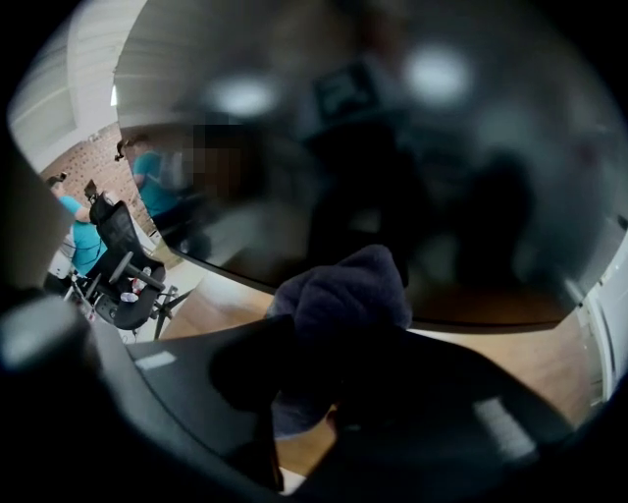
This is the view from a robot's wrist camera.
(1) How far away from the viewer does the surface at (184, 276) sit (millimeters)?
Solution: Roughly 1268 mm
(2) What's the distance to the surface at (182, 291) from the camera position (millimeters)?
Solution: Roughly 1132 mm
